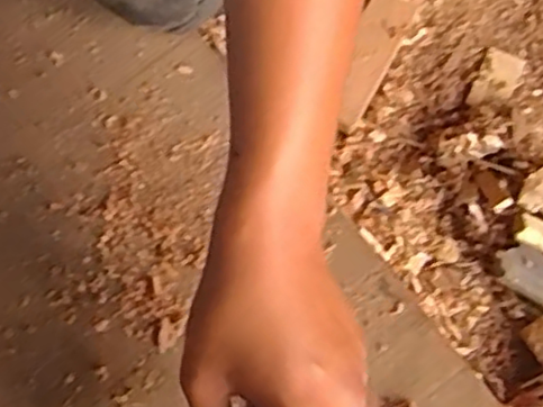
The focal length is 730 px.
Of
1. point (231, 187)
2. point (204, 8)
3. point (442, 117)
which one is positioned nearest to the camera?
point (231, 187)

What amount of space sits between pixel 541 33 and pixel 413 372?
0.907ft

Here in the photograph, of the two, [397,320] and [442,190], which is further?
[442,190]

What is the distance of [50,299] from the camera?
1.509 ft

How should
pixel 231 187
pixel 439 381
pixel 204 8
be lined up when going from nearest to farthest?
pixel 231 187 → pixel 439 381 → pixel 204 8

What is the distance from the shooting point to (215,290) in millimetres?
324

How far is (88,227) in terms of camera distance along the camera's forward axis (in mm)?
473

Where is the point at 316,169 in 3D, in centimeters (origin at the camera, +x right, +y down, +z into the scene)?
(2.1, -1.5, 32.9)

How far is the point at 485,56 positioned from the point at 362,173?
0.452 ft

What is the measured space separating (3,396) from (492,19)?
0.426 meters

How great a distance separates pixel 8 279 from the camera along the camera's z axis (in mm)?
466

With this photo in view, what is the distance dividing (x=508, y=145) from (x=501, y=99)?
4.2cm

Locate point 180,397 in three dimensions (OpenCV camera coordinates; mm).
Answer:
(-55, 118, 438)

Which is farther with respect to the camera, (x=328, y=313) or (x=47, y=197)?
(x=47, y=197)

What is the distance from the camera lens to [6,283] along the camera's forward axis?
1.530 feet

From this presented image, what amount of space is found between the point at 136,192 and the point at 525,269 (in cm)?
25.5

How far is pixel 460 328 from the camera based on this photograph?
18.50 inches

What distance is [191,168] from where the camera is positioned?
47.7 cm

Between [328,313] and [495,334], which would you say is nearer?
[328,313]

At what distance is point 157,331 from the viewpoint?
1.473 ft

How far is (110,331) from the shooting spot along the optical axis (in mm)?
452

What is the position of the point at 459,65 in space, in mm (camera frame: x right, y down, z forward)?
(138, -101, 533)
